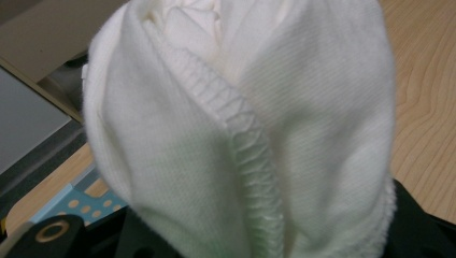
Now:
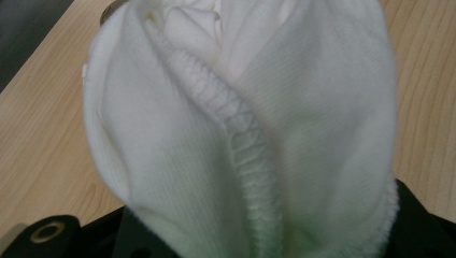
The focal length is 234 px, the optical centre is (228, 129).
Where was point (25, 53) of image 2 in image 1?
hidden
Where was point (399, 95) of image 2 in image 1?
out of view
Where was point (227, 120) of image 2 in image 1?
moved
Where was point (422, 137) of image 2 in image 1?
out of view
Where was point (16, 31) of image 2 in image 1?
hidden
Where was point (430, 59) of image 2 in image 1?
out of view
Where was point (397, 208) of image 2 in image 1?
on the gripper
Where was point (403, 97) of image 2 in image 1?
out of view
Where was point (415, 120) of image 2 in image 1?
out of view
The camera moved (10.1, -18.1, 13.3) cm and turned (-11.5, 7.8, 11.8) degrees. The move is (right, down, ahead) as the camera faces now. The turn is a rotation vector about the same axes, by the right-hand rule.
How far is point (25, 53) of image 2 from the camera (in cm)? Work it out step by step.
In image 1: hidden, so can't triangulate
Estimated depth ≈ 124.5 cm
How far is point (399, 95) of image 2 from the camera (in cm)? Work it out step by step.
In image 1: out of view, so can't triangulate
Estimated depth ≈ 15.9 cm
